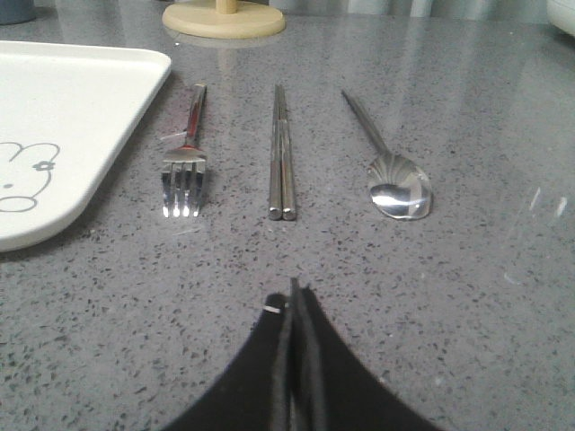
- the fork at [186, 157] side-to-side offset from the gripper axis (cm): 6.1 left
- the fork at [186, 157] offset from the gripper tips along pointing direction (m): 0.151
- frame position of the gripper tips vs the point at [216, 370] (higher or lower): higher
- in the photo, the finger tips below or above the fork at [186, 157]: below
